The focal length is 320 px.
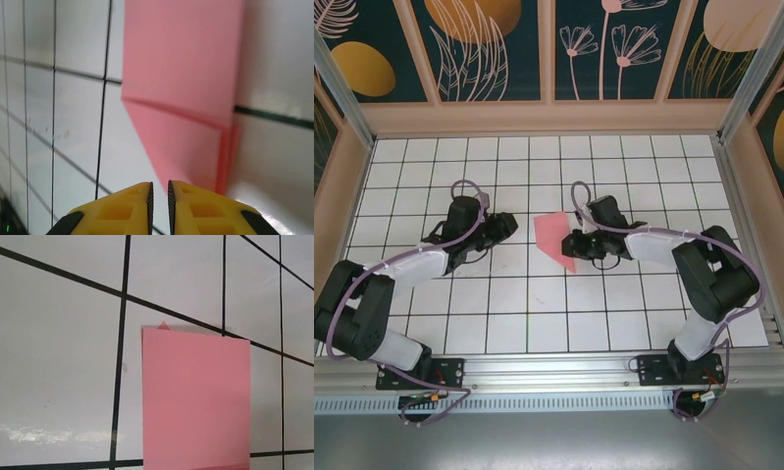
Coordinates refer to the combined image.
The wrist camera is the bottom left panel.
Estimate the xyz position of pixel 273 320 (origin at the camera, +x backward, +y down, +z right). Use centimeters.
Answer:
(-32.5, -3.2, 11.9)

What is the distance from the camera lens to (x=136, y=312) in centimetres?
20.5

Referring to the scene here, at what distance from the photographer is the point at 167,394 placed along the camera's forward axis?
0.701 ft

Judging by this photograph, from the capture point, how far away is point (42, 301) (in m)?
0.165

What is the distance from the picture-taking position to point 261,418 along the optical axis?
0.944 ft

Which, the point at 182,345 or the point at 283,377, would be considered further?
the point at 283,377

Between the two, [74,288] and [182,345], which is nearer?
[74,288]

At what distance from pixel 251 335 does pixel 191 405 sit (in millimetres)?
105

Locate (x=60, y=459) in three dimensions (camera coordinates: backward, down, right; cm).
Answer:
(-15.9, 5.3, -4.8)

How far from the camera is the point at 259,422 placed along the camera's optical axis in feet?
0.934

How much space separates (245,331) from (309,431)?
0.512 feet

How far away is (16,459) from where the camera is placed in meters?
0.146

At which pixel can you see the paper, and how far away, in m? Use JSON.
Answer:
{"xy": [195, 410], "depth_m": 0.230}

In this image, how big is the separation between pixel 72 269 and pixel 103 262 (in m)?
0.022

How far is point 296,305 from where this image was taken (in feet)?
1.198

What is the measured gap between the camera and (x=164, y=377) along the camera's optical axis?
0.702ft

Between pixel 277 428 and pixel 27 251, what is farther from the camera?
pixel 277 428

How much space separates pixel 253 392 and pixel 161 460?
121 mm
